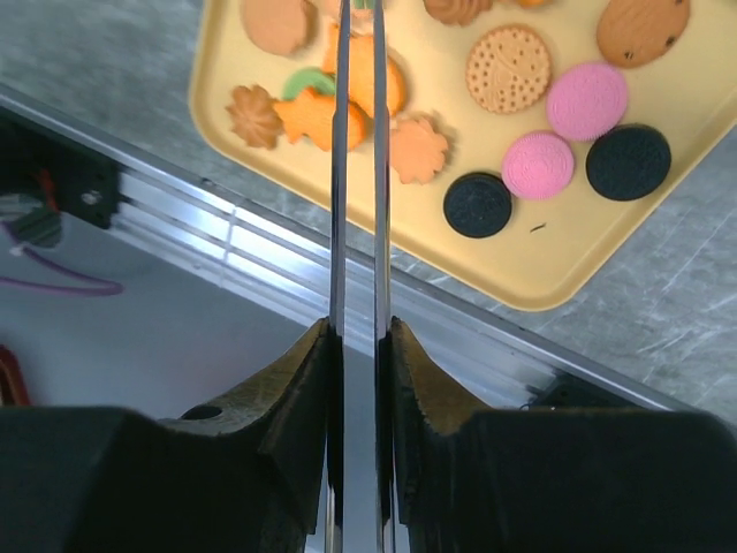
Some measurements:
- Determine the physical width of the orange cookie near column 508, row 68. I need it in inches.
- Maybe 1.9 inches.
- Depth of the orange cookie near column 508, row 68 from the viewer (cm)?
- 25.9 centimeters or so.
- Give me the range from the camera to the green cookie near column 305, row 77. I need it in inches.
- Approximately 11.5 inches.
